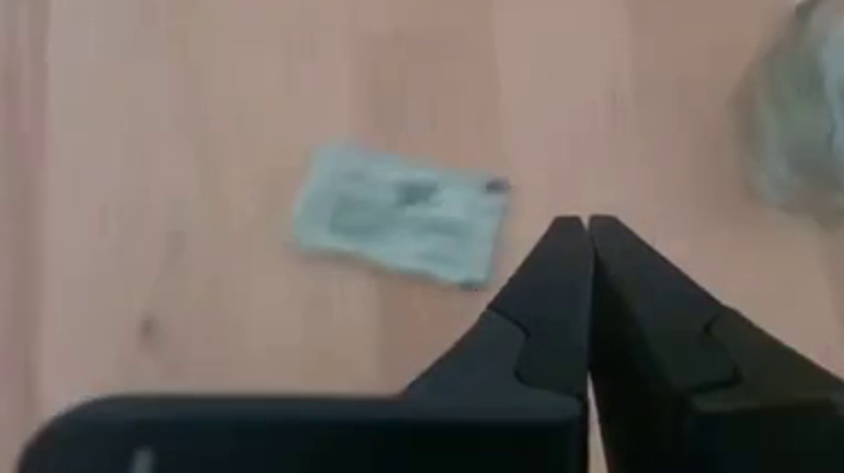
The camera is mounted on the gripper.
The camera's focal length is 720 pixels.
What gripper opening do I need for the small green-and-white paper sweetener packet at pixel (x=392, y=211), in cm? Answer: 3.3 cm
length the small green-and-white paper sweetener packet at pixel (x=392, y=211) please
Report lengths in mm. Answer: 62 mm
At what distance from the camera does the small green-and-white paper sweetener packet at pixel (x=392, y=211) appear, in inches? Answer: 8.7 in
